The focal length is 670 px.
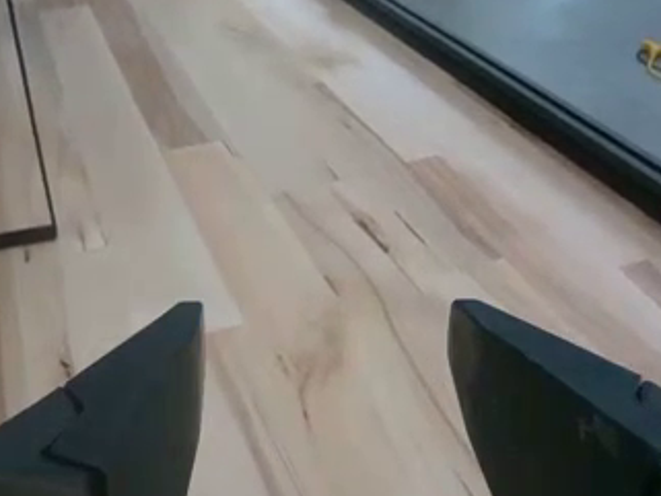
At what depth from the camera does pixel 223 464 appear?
231 millimetres

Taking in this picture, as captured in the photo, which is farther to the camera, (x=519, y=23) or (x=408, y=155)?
(x=519, y=23)

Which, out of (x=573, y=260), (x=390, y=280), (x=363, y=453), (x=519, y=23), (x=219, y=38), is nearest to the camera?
(x=363, y=453)

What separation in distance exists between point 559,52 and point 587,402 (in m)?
2.98

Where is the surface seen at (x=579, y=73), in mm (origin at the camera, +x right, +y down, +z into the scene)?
(960, -682, 2662)

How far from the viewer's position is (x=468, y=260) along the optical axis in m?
0.33

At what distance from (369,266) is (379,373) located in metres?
0.06

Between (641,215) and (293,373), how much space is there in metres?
0.22

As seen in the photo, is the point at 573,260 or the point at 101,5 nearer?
the point at 573,260

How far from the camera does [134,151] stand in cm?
38.0

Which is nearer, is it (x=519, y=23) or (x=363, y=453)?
(x=363, y=453)

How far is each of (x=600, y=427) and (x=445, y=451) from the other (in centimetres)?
18.4

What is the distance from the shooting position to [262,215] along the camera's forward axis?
34.4 cm

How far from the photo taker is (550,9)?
3.21 meters

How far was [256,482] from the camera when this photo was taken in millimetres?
227

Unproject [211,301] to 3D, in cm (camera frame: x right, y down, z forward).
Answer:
(-5.3, 2.3, 29.1)

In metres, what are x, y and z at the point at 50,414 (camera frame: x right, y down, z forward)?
(-0.028, 0.017, 0.066)

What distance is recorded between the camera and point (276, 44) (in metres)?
0.52

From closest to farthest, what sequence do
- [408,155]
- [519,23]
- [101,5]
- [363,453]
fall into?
[363,453], [408,155], [101,5], [519,23]

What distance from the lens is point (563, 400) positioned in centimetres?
7.6

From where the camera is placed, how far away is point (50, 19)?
1.747ft

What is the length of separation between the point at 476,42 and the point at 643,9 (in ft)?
3.34

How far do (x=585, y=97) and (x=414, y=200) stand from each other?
235.1 centimetres
